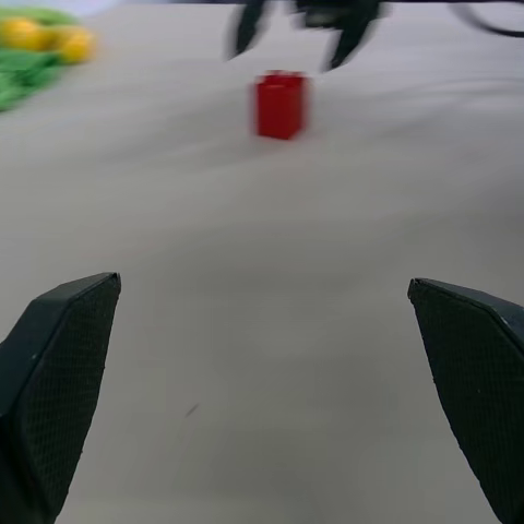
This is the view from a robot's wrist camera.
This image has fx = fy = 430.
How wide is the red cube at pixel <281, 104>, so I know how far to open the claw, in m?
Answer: That'd be about 0.040 metres.
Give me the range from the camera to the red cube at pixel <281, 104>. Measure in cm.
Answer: 32.1 centimetres, roughly.
